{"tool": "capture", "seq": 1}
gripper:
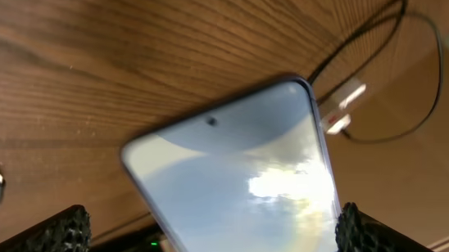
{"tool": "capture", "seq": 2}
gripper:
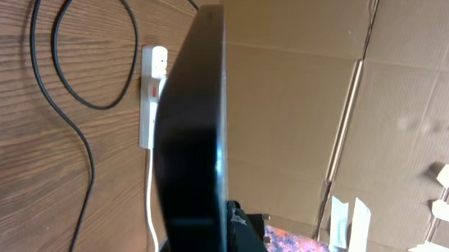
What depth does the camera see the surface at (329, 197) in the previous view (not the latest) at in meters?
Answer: 0.120 meters
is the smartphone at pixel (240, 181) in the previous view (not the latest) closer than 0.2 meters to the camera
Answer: yes
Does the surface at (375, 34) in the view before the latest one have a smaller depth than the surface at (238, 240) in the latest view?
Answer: no
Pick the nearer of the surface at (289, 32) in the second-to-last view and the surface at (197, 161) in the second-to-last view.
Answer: the surface at (197, 161) in the second-to-last view
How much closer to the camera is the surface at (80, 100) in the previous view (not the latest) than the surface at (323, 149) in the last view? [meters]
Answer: 0.691 meters
